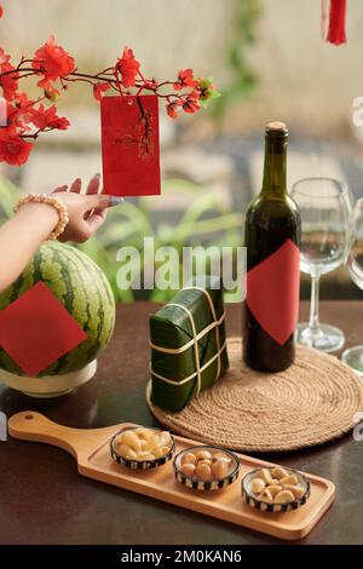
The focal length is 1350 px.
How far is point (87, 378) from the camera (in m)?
1.71
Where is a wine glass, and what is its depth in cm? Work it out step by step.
Position in the image: (322, 249)
Edges: (318, 349), (323, 178)
Size in the image = sqrt((323 - 318)^2 + (349 - 178)^2) = 171 px
Actual size: about 22.4 cm
Depth = focal length * actual size / size in the image = 1350 * 22.4 / 171 = 176.8 cm
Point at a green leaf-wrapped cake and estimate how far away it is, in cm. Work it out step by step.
Position in the image: (188, 344)
Edges: (170, 409), (207, 276)
Size in the image = sqrt((207 - 170)^2 + (409 - 276)^2) = 138 px
Actual size: about 16.9 cm
Depth = focal length * actual size / size in the image = 1350 * 16.9 / 138 = 165.3 cm
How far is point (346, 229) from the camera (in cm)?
177.2
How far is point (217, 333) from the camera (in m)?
1.70
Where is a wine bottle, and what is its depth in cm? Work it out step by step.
Position in the image: (272, 263)
Edges: (268, 369), (277, 122)
Size in the image = sqrt((277 - 268)^2 + (369 - 122)^2) = 247 px
Actual size: about 31.0 cm
Depth = focal length * actual size / size in the image = 1350 * 31.0 / 247 = 169.4 cm
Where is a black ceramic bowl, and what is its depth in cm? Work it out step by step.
Position in the image: (206, 483)
Edges: (174, 469), (238, 470)
Size in the image = sqrt((238 - 174)^2 + (470 - 469)^2) = 64 px
Actual size: about 7.1 cm
Depth = focal length * actual size / size in the image = 1350 * 7.1 / 64 = 149.8 cm
